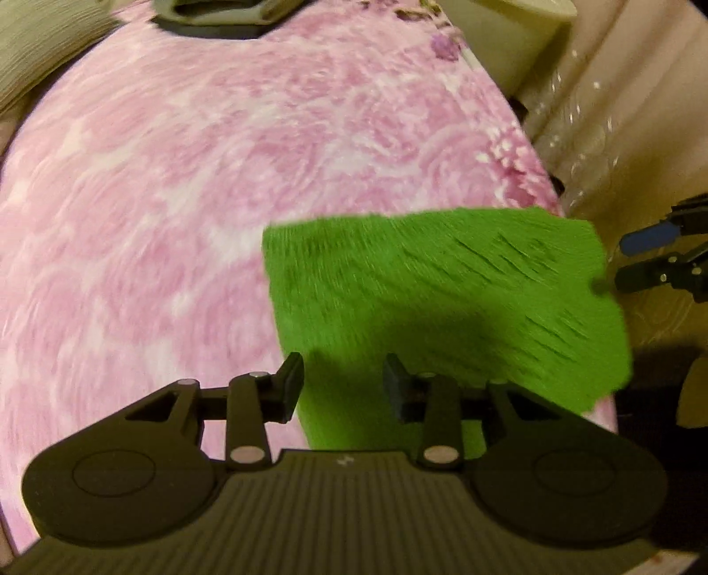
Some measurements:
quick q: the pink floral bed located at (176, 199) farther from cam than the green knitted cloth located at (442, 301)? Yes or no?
Yes.
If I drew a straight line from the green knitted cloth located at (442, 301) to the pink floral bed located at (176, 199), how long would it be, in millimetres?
~259 millimetres
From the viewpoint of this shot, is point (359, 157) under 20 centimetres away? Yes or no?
No.
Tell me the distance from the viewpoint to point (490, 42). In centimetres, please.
61.8 centimetres, roughly.
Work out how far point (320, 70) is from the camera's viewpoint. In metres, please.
Close to 0.339 metres.
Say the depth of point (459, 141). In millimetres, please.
About 315 millimetres from the camera.
